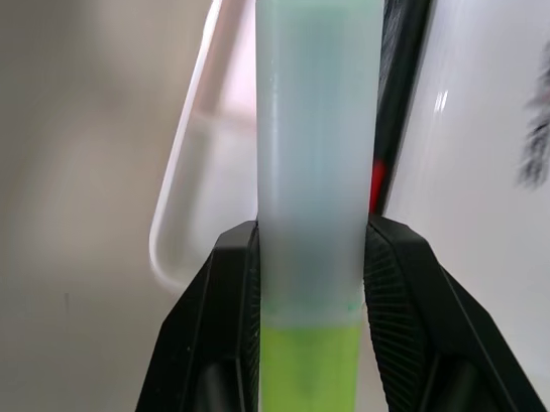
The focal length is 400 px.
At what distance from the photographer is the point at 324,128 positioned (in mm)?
82

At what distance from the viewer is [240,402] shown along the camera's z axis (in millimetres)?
62

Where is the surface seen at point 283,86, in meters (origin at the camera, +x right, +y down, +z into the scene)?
(0.002, -0.025, 0.082)

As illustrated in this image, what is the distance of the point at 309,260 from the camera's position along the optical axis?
8.8 cm

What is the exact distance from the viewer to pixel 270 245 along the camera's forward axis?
0.089 m

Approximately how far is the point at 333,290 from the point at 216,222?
0.078 metres

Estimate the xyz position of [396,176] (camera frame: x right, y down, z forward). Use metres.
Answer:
(0.048, -0.012, 0.158)

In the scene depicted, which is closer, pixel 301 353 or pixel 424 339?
pixel 424 339

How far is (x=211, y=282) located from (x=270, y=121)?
0.116 feet

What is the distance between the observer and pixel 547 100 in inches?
5.60

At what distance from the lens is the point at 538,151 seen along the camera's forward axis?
145mm

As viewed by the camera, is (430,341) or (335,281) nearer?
(430,341)

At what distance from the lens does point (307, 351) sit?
9.3 centimetres

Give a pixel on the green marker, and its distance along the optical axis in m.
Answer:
[317, 187], 0.084 m

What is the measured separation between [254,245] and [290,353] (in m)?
0.028

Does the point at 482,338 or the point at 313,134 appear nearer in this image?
the point at 482,338

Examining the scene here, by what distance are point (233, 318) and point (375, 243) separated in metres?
0.035

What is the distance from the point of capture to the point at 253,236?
0.089 metres
